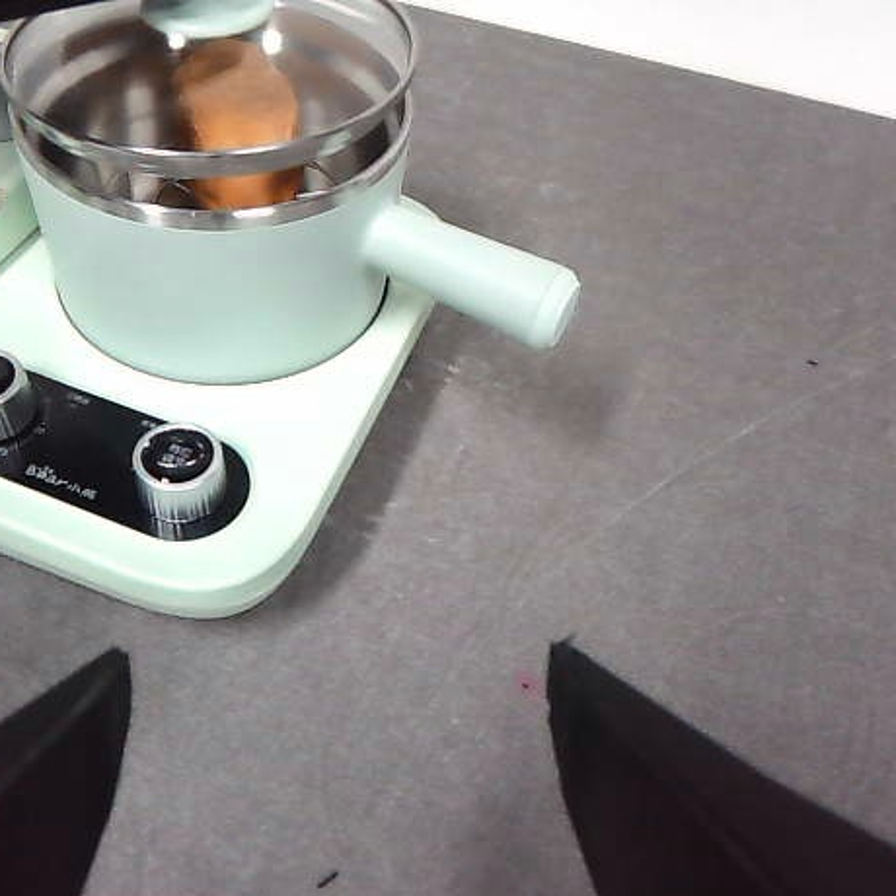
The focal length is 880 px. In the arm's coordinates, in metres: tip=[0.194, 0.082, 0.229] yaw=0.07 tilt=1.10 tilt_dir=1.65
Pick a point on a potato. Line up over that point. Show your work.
Potato: pixel (234, 113)
Spot straight below the gripper: below the image
Error right in the image ≈ -0.041 m
Error up in the image ≈ 0.260 m
Image right, in the arm's axes = (cos(yaw), sin(yaw)) = (cos(0.07), sin(0.07)) = (0.998, 0.070)
Image up, in the arm's axes = (-sin(yaw), cos(yaw)) = (-0.070, 0.998)
Move = error right · image right + error up · image up = -0.041 · (0.998, 0.070) + 0.260 · (-0.070, 0.998) = (-0.059, 0.257) m
Goal = tip + move = (0.194, 0.082) + (-0.059, 0.257) = (0.135, 0.339) m
Length of the move = √((-0.059)² + 0.257²) = 0.264 m
Lined up to begin with (within 0.02 m)? 0.264 ≥ 0.02, so no
